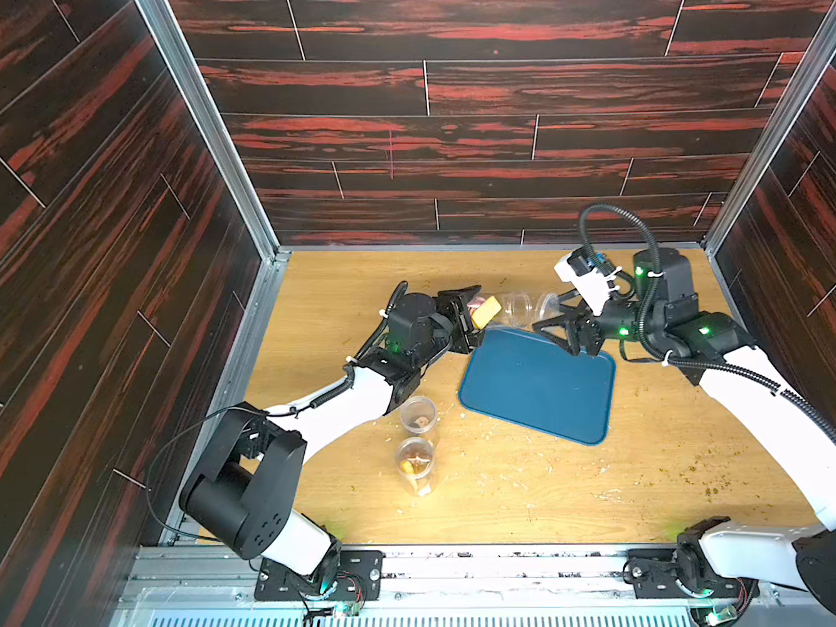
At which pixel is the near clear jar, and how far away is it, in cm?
(416, 457), 79.1 cm
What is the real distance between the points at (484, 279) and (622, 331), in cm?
55.1
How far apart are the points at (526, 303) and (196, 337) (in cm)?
68.1
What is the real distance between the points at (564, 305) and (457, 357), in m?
0.35
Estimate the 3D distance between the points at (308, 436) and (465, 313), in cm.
34.0
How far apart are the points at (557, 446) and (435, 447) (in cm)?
23.5
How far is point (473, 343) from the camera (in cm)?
79.9
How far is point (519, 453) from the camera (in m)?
0.88
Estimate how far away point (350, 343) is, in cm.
104.2
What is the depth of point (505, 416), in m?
0.92
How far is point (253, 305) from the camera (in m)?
1.17
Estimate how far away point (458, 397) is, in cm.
94.5
